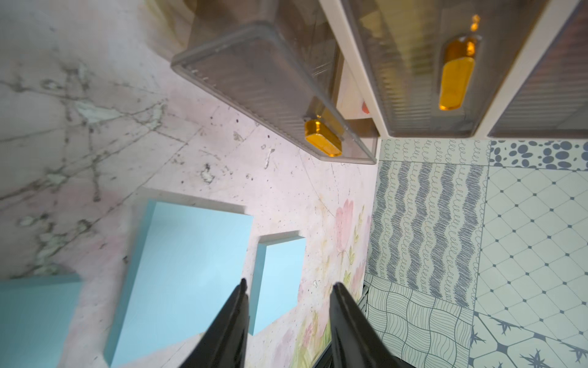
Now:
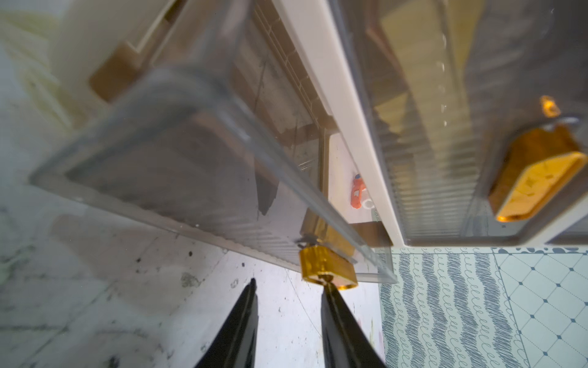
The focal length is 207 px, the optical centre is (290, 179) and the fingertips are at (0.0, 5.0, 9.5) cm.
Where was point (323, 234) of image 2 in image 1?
[321, 113]
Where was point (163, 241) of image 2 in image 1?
[222, 109]
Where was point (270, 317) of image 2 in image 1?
[285, 175]
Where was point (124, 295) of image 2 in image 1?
[207, 135]
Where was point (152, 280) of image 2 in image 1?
[219, 131]
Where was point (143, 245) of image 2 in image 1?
[212, 109]
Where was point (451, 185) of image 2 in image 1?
[416, 82]
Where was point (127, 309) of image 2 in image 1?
[210, 143]
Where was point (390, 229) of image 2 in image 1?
[377, 122]
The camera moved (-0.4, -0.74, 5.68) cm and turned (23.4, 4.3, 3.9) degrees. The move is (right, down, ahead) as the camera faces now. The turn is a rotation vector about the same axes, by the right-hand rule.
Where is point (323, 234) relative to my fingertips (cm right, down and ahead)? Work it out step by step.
In image 1: (321, 113)
Lens distortion: small, but non-square pixels can throw off triangulation
Depth by eye ≈ 9.6 cm
Right of the camera ≈ 1.6 cm
Down from the camera ≈ 2.4 cm
Offset = (right, down, depth) − fingertips = (1.6, 2.4, 9.6) − (0.0, 5.0, 9.5) = (1.6, -2.6, 0.1) cm
Is that point where the fingertips would close? no
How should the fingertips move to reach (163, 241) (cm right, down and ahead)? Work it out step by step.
In image 1: (222, 109)
Lens distortion: small
Corrected for the turn = (222, 109) rotated by (-23.4, -4.3, -3.9) degrees = (206, 201)
Shift in x = 206 − 163 = 43 px
Pixels from centre = 206 − 290 = -84 px
Depth = (focal length × move right − pixels from centre × move ahead) / shift = (207 × (-0.4) − (-84) × 5.68) / 43 = (-82.8 − (-477.12)) / 43 = 394.32 / 43 = 9.2 cm
Right of the camera = (x − centre x) × depth / focal length = (163 − 290) × 9.2 / 207 = -5.6 cm
Down from the camera = (y − centre y) × depth / focal length = (241 − 179) × 9.2 / 207 = 2.8 cm
Offset = (right, down, depth) − fingertips = (-5.6, 2.8, 9.2) − (0.0, 5.0, 9.5) = (-5.6, -2.2, -0.3) cm
Is that point where the fingertips would close? no
